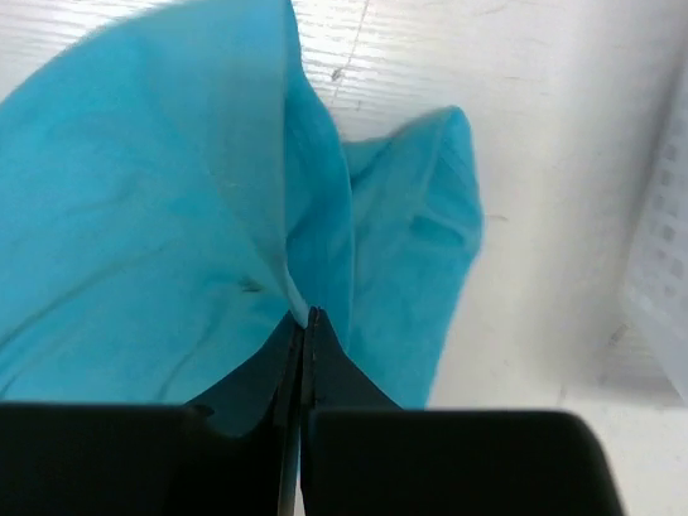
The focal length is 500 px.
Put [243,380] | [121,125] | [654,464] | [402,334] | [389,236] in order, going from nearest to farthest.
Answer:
[243,380]
[121,125]
[389,236]
[402,334]
[654,464]

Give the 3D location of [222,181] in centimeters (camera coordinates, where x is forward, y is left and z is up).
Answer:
(19.5, 4.8, 3.1)

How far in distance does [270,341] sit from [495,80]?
0.16 m

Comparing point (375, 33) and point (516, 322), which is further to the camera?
point (516, 322)

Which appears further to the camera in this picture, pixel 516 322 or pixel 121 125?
pixel 516 322

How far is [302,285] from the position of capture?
0.691 ft

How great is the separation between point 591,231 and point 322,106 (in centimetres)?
14.1

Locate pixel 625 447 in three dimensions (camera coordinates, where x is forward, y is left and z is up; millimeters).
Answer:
(284, -161, -109)

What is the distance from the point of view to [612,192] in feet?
0.76

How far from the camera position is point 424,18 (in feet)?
0.65

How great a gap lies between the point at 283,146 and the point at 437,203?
0.220 ft

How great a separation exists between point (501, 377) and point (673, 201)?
0.11m

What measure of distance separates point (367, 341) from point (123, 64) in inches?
5.96

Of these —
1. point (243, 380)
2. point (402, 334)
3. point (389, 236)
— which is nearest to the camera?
point (243, 380)

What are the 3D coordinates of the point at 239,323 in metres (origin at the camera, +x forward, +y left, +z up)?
(0.214, 0.046, -0.029)

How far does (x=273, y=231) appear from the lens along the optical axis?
20.4 centimetres

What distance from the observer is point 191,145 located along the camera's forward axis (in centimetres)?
18.9

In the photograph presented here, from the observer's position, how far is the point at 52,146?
181 millimetres

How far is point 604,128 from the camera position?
8.76 inches

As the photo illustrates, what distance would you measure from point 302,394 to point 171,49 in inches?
5.85

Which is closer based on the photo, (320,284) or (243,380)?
(243,380)

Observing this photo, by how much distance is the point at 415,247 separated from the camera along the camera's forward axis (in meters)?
0.21

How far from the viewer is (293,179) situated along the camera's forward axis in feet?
0.66
